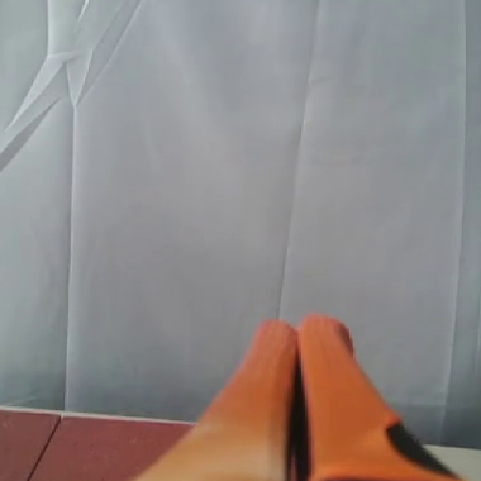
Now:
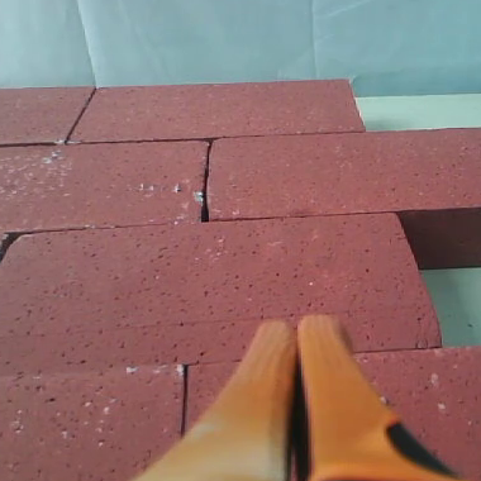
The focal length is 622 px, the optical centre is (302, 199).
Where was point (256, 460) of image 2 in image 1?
on the gripper
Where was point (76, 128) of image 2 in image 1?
[33, 476]
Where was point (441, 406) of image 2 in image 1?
out of view
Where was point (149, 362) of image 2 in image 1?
out of view
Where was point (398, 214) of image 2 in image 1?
out of view
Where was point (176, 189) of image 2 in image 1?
out of view
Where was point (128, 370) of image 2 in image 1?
out of view
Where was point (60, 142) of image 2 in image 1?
out of view
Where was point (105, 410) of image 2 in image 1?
out of view
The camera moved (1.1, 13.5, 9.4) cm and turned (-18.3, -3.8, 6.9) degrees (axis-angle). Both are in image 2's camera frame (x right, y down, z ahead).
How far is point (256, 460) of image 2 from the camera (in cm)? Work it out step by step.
Same point in image 1: it moves with the camera, so can't triangulate
Depth: about 7.2 cm
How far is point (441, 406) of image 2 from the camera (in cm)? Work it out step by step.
Same point in image 1: out of view, so can't triangulate
Depth: about 27.0 cm
